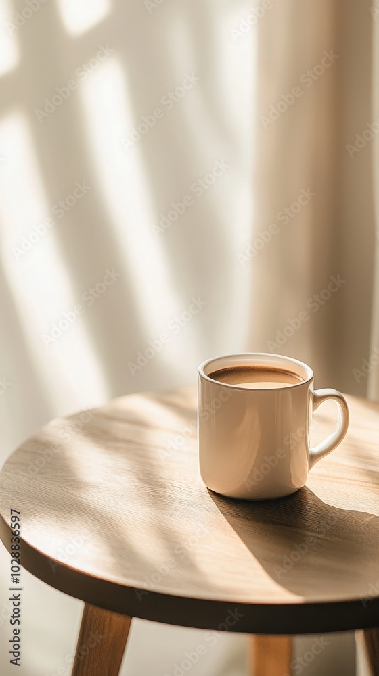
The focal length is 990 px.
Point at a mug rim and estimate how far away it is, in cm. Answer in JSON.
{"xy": [257, 355], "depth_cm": 76.8}
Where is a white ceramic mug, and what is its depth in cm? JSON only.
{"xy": [260, 428], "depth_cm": 69.1}
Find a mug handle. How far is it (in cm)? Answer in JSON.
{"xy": [338, 428], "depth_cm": 73.1}
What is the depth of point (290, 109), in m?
1.073
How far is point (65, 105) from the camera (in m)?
1.103
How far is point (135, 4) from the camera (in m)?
1.100
